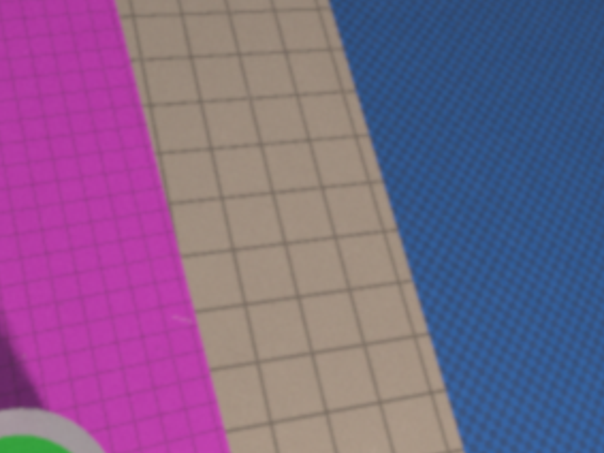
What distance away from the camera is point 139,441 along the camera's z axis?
27.7 centimetres

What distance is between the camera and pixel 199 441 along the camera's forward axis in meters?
0.285

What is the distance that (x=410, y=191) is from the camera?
1.253 m

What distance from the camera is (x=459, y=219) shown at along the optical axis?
49.89 inches

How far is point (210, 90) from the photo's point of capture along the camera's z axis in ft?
1.118
